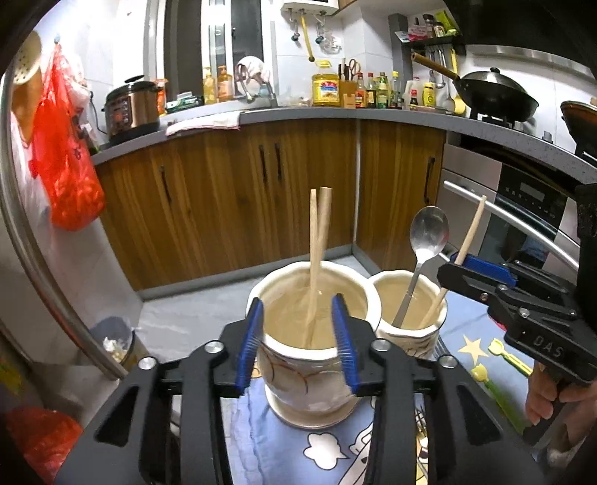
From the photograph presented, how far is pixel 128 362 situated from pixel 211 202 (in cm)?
67.9

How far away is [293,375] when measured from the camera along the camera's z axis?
0.406 ft

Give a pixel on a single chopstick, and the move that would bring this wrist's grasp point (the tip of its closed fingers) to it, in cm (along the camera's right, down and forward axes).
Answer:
[461,257], offset (12.7, -2.6, 1.7)

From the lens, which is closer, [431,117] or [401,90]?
[431,117]

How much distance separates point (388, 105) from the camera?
3.485 feet

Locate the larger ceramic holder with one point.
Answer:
(313, 347)

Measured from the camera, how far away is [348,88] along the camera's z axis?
1.10 meters

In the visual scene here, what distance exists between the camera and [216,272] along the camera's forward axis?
3.524 feet

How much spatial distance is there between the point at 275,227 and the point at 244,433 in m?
0.92

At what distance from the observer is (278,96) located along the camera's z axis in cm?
113.5

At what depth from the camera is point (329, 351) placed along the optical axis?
11.1 cm

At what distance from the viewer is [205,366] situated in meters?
0.07

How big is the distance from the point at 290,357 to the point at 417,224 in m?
0.18

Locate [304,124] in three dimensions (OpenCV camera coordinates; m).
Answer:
(0.021, -0.494, 0.841)

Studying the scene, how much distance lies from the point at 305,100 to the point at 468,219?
3.530 ft

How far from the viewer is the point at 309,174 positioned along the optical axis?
96.4 centimetres

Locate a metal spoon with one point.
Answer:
(425,243)

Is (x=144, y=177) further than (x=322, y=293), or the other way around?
(x=144, y=177)

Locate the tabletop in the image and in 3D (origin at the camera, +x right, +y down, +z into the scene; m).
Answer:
[470,336], at (0.251, 0.131, 0.249)

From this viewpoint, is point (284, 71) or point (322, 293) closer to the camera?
point (322, 293)

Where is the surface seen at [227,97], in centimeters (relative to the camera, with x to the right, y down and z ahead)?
(-44.1, -91.6, 115.2)

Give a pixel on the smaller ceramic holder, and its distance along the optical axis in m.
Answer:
(409, 317), 0.208 m
